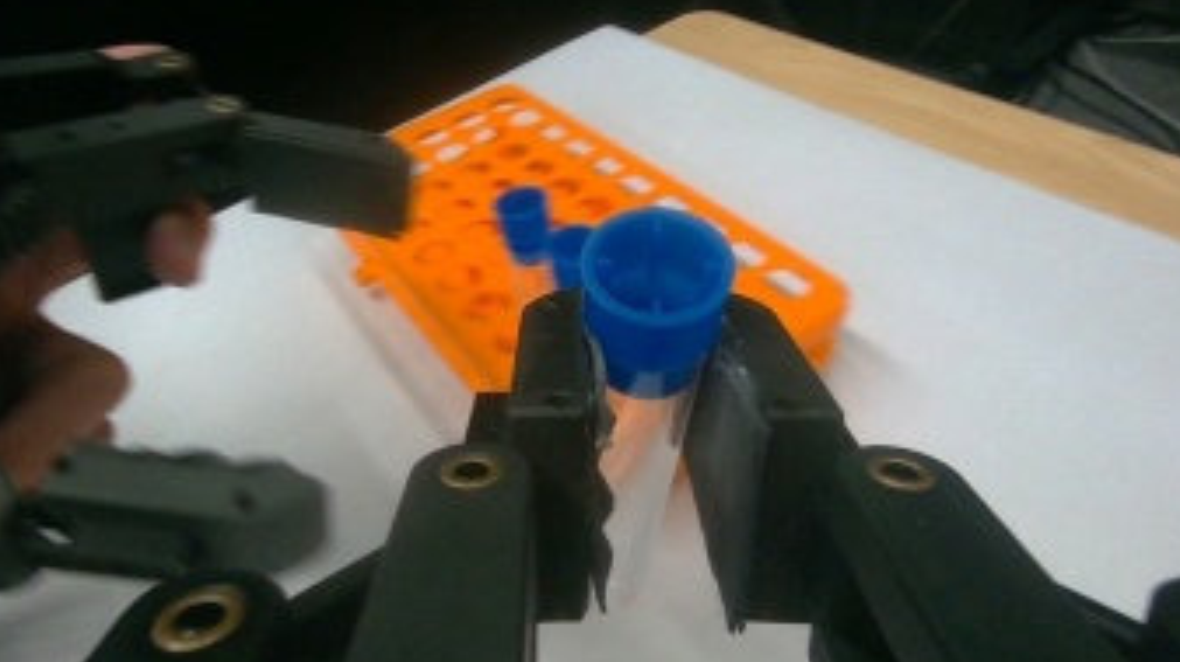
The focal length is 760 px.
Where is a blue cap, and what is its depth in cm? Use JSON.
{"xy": [656, 253], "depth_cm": 7.9}
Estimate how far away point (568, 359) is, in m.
0.075
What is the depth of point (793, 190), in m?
0.397
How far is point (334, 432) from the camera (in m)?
0.323
